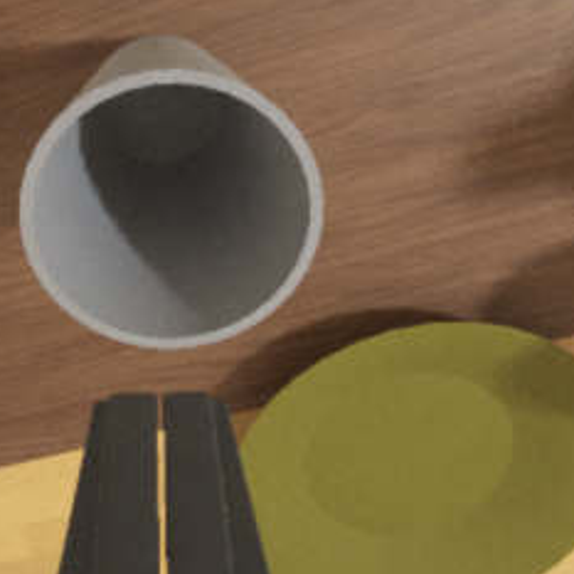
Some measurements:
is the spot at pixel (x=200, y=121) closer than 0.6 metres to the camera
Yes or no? Yes
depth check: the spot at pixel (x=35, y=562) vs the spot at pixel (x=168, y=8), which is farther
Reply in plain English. Of the pair the spot at pixel (x=35, y=562) and the spot at pixel (x=168, y=8), the one farther out is the spot at pixel (x=35, y=562).
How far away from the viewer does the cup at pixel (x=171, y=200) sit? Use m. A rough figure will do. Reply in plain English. The z-distance from the camera to the cup at pixel (x=171, y=200) is 0.24 metres.
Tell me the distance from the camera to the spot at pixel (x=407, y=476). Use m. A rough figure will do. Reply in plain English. From the viewpoint of this photo, the spot at pixel (x=407, y=476) is 0.37 metres away.
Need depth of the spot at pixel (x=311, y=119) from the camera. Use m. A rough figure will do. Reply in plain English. The image puts the spot at pixel (x=311, y=119) at a depth of 0.27 metres.
